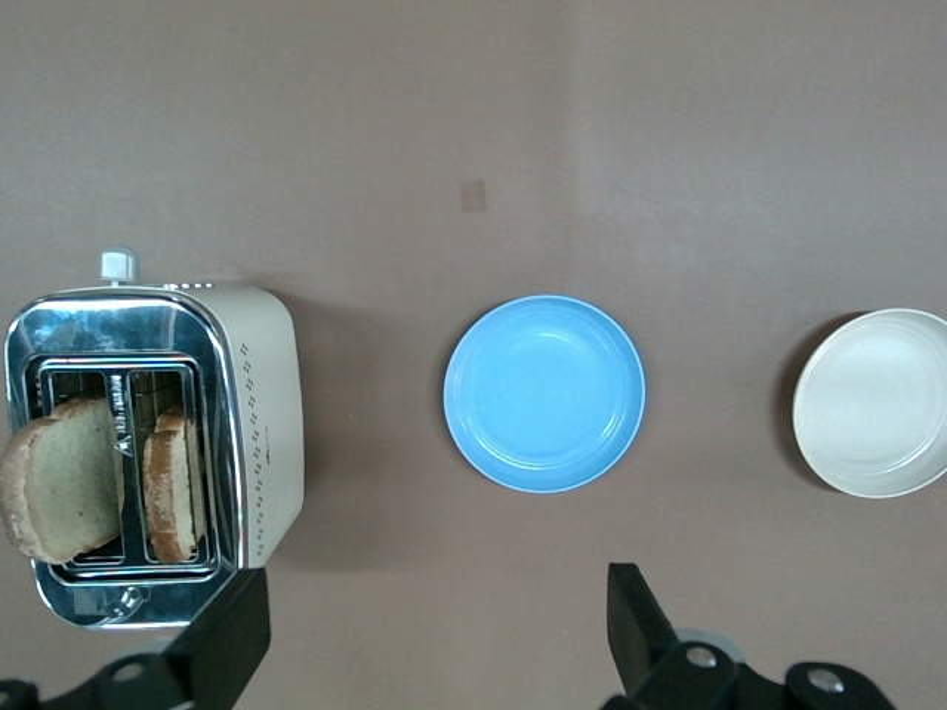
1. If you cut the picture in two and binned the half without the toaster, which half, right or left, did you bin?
Right
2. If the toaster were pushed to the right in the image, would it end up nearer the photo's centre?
Yes
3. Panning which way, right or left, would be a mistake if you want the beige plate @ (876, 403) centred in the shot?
Left
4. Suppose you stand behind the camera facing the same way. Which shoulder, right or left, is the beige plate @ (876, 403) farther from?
Left
